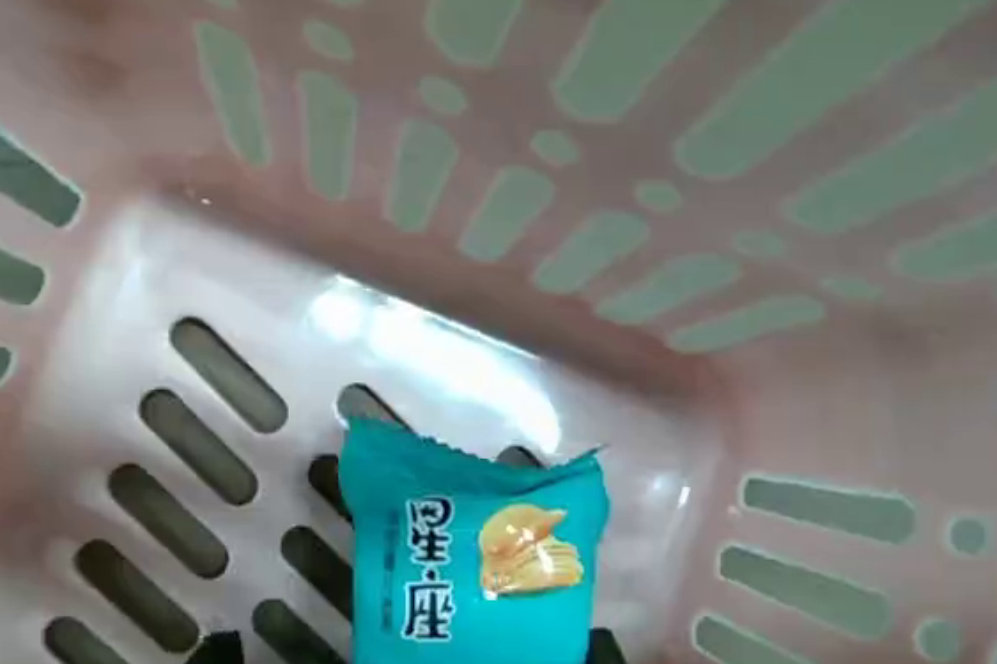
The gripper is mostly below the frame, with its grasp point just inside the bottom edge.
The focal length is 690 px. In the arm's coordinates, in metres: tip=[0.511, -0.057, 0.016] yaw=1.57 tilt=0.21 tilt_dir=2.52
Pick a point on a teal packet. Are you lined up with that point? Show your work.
Teal packet: at (471, 633)
Spot straight below the gripper: (416, 645)
Gap right in the picture ~ 0.008 m
Gap up in the picture ~ 0.013 m
Picture right, in the arm's axes = (cos(yaw), sin(yaw)) = (cos(1.57), sin(1.57)) = (0.001, 1.000)
Picture up, in the arm's axes = (-sin(yaw), cos(yaw)) = (-1.000, 0.001)
Move = gap right * picture right + gap up * picture up = 0.008 * (0.001, 1.000) + 0.013 * (-1.000, 0.001) = (-0.013, 0.008) m
Goal = tip + move = (0.511, -0.057) + (-0.013, 0.008) = (0.498, -0.049) m
Distance to move = sqrt((-0.013)**2 + 0.008**2) = 0.015 m
Lined up (within 0.02 m)? 0.015 < 0.02, so yes
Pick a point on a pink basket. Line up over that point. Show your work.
Pink basket: at (808, 383)
Spot straight below the gripper: (416, 645)
Gap right in the picture ~ 0.073 m
Gap up in the picture ~ 0.056 m
Picture right, in the arm's axes = (cos(yaw), sin(yaw)) = (cos(1.57), sin(1.57)) = (0.001, 1.000)
Picture up, in the arm's axes = (-sin(yaw), cos(yaw)) = (-1.000, 0.001)
Move = gap right * picture right + gap up * picture up = 0.073 * (0.001, 1.000) + 0.056 * (-1.000, 0.001) = (-0.056, 0.073) m
Goal = tip + move = (0.511, -0.057) + (-0.056, 0.073) = (0.455, 0.016) m
Distance to move = sqrt((-0.056)**2 + 0.073**2) = 0.092 m
Already lined up (within 0.02 m)? 0.092 >= 0.02, so no
